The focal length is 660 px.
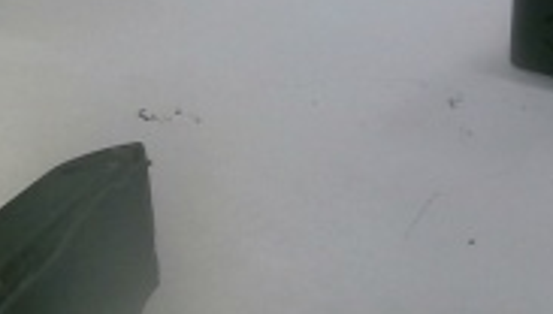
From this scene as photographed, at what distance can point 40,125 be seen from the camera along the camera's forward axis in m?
0.298

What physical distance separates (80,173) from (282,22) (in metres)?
0.281

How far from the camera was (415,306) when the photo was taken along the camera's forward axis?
0.182 meters

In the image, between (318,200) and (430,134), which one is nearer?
(318,200)

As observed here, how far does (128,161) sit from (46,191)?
1.2 cm

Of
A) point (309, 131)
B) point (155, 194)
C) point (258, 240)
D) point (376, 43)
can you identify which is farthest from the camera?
point (376, 43)

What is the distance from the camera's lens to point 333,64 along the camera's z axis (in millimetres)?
312

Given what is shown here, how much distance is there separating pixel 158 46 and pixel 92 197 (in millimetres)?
279

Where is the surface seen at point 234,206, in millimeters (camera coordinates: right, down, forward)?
(-13, 17, 233)

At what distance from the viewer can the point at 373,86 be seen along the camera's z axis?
11.43 inches

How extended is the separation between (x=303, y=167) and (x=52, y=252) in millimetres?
175

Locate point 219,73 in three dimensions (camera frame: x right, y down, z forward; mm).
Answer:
(-26, -40, 318)

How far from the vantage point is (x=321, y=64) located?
1.029 ft

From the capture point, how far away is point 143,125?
28.7 cm

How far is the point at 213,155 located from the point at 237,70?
0.236 ft

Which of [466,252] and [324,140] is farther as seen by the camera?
[324,140]

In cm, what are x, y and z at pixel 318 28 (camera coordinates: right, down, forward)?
(2.3, -6.9, 35.0)

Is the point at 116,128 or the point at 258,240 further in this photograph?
the point at 116,128

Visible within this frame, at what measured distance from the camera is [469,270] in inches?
7.47

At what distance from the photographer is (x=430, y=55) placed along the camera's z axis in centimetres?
30.8

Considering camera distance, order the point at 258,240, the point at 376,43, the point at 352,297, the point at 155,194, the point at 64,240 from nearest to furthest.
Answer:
1. the point at 64,240
2. the point at 352,297
3. the point at 258,240
4. the point at 155,194
5. the point at 376,43

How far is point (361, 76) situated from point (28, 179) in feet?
0.465

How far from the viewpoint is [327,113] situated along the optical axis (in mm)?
276
